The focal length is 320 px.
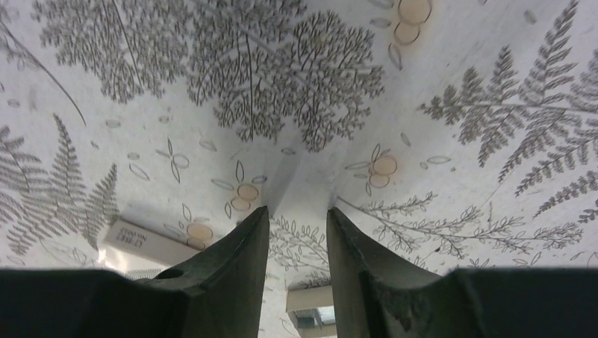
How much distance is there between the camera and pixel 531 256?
0.16 meters

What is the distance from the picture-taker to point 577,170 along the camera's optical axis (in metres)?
0.14

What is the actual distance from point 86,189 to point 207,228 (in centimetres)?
5.8

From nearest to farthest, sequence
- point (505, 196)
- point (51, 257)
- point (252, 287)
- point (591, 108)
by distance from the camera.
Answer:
1. point (252, 287)
2. point (591, 108)
3. point (505, 196)
4. point (51, 257)

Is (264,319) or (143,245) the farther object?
(264,319)

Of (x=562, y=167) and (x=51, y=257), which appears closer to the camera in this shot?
(x=562, y=167)

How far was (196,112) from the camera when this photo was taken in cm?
12.5

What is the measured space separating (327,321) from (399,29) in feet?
0.52

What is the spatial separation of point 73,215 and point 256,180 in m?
0.10

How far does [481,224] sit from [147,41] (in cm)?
16.1

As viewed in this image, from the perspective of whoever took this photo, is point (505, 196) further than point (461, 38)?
Yes

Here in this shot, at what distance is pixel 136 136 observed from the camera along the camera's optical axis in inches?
5.17

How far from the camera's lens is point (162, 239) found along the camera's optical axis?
0.16 metres

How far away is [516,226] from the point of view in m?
0.15

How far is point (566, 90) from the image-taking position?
11.6 centimetres

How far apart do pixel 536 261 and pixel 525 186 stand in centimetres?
5.4

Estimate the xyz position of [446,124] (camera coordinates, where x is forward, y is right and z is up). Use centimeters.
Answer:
(12.5, 5.7, 1.7)

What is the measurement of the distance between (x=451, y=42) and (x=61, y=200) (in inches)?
7.04

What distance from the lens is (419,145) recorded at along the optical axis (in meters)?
0.13

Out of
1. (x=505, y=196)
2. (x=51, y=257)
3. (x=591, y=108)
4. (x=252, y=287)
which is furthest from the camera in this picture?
(x=51, y=257)

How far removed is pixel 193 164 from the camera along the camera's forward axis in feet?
0.45

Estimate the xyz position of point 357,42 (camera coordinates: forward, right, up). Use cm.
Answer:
(10.9, 2.0, 4.2)

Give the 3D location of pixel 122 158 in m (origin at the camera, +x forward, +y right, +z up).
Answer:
(0.137, -0.076, 0.004)
